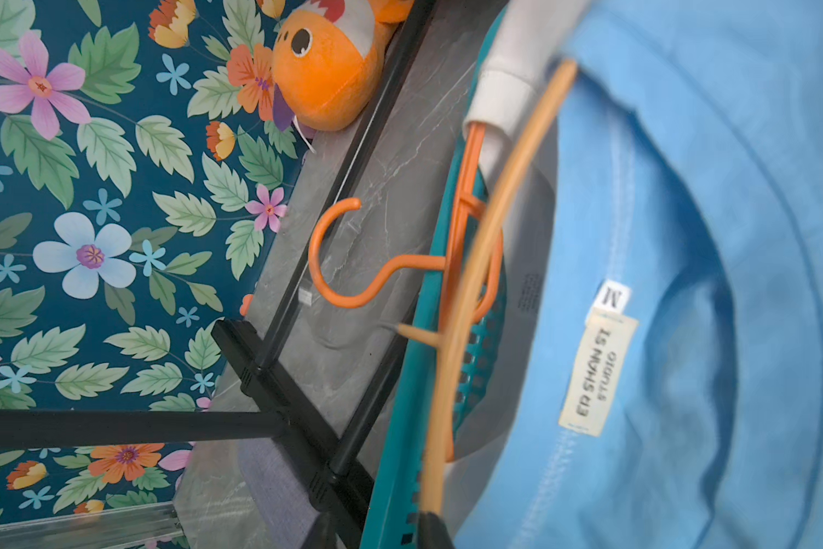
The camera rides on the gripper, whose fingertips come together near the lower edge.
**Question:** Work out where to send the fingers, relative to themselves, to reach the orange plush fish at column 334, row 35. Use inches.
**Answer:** left 1.6, up 6.2, forward 13.9

